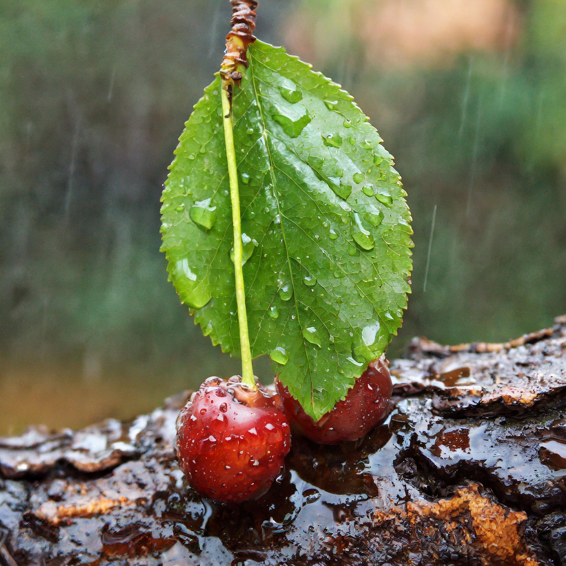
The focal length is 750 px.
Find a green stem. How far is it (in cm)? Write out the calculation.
Pixel: (237, 239)
Edge pixels: (223, 80), (250, 388)
Size in the image = √((250 − 223)² + (388 − 80)²) = 309 px
Real size ≈ 5.0 cm
Depth = focal length × real size ÷ size in the image = 750 × 5.0 ÷ 309 = 12.1 cm
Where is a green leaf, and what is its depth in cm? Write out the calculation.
Pixel: (291, 228)
Edge pixels: (252, 47), (331, 406)
Size in the image = √((331 − 252)² + (406 − 47)²) = 368 px
Real size ≈ 6.2 cm
Depth = focal length × real size ÷ size in the image = 750 × 6.2 ÷ 368 = 12.6 cm
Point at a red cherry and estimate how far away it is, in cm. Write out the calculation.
Pixel: (232, 440)
Edge pixels: (231, 501), (234, 377)
Size in the image = √((234 − 231)² + (501 − 377)²) = 124 px
Real size ≈ 1.9 cm
Depth = focal length × real size ÷ size in the image = 750 × 1.9 ÷ 124 = 11.5 cm
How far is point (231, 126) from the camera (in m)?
0.125
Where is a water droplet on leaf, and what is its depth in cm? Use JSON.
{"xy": [190, 285], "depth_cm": 12.6}
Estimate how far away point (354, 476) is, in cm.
12.7
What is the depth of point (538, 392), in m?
0.131
